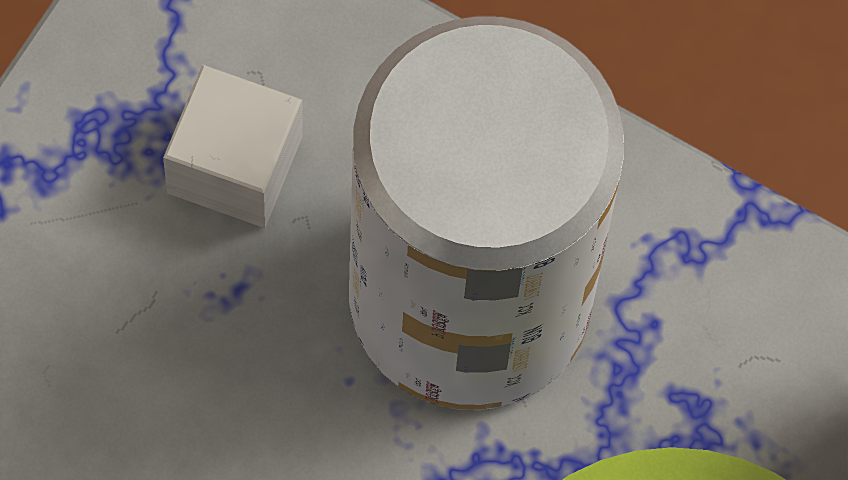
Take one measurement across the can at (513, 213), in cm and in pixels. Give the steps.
Actual size ~ 6.6 cm
Opposite edges: (351, 209), (611, 216)
Size in the image = sqrt((611 - 351)**2 + (216 - 209)**2) = 260 px
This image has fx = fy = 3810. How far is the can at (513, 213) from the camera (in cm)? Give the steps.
Depth = focal length * actual size / size in the image = 3810 * 6.6 / 260 = 96.7 cm
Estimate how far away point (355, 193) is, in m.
0.94
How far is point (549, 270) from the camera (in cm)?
92.6
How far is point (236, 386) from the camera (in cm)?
102.6
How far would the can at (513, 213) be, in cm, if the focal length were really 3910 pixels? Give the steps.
Depth = focal length * actual size / size in the image = 3910 * 6.6 / 260 = 99.3 cm
